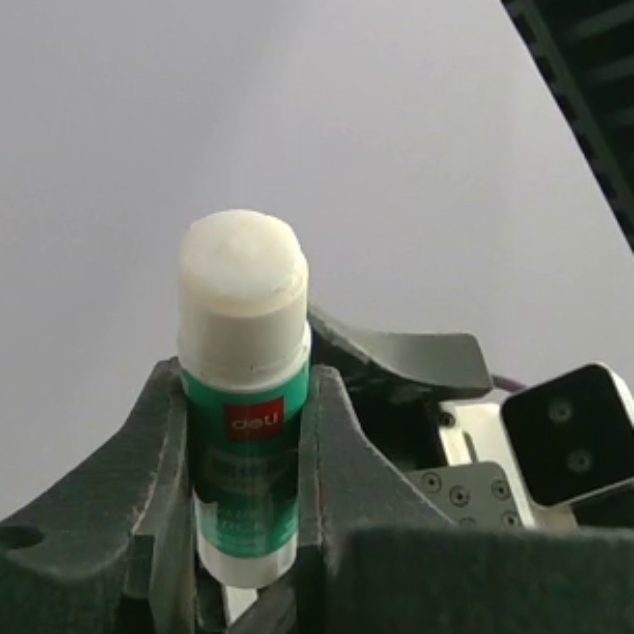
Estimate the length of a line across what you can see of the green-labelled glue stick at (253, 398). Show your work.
Actual size ≈ 1.8 cm
Endpoints: (187, 398), (305, 398)
Size in pixels = 305 − 187 = 118 px
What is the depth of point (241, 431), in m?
0.121
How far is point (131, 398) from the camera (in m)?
0.770
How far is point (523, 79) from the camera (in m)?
0.838
